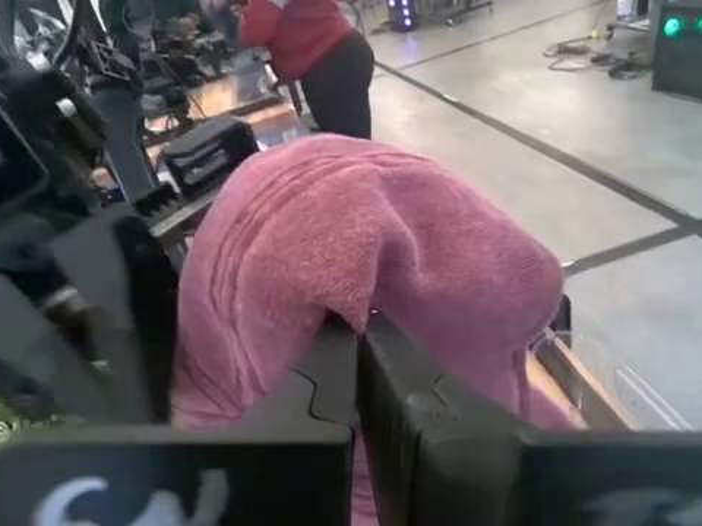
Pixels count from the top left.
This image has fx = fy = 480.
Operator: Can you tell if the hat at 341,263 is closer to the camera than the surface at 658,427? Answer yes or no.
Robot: yes
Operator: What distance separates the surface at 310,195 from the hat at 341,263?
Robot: 0.02 m
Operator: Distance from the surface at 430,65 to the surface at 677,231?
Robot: 3.69 m
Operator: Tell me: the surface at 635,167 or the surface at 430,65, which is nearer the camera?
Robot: the surface at 635,167
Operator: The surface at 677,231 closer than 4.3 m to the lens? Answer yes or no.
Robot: yes
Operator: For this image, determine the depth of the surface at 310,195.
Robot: 0.10 m
